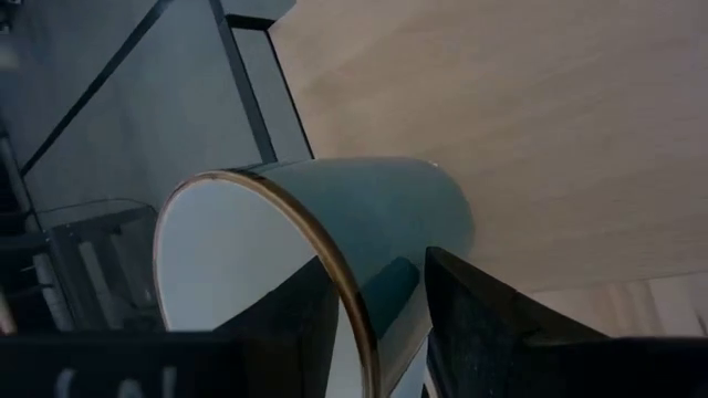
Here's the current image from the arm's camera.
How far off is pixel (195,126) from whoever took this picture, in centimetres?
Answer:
Maybe 162.1 cm.
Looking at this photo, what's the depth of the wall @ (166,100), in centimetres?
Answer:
169.1 cm from the camera.
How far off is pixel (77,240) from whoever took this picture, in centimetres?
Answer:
Roughly 218.4 cm from the viewpoint.
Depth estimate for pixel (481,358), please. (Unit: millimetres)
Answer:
71 mm, roughly.
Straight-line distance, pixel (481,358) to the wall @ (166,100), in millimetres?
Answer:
1937 mm or so.
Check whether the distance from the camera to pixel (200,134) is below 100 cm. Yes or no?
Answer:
No
